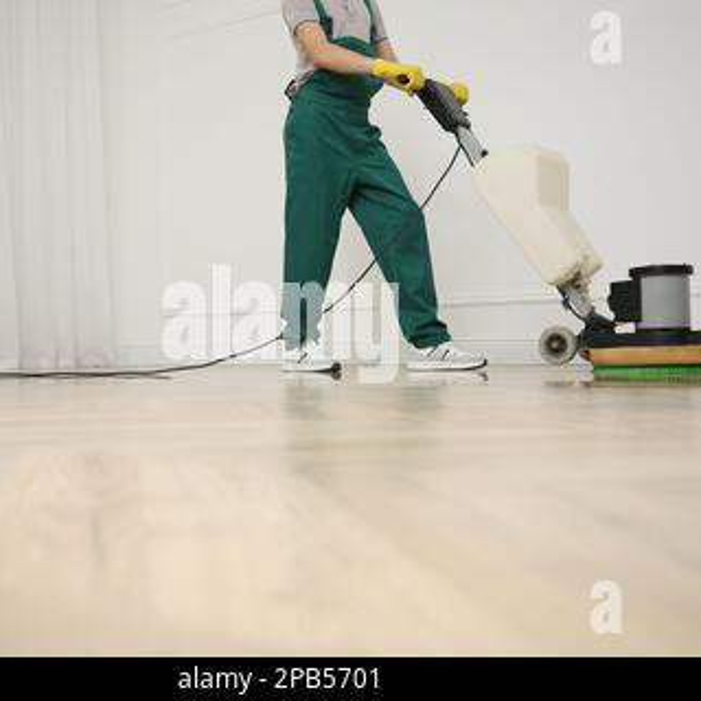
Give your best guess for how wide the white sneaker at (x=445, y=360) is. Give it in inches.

3.5 in

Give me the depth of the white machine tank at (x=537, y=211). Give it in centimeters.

354.6 cm

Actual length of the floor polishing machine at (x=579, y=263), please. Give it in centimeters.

117.0 cm

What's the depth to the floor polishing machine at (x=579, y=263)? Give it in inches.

139.9 in

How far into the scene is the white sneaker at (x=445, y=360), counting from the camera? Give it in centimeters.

397.4 cm

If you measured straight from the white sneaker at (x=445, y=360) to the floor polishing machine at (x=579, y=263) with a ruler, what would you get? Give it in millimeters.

620 mm

